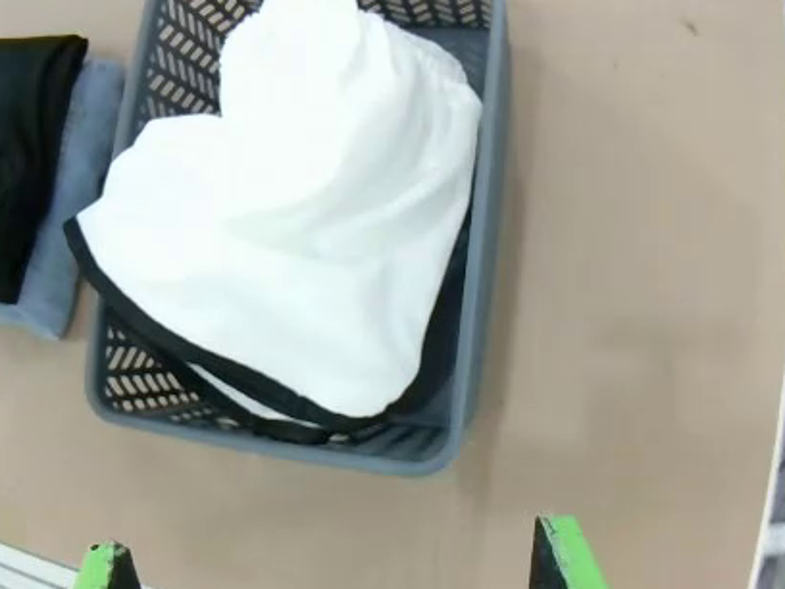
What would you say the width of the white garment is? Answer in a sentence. I'd estimate 16.5 cm.
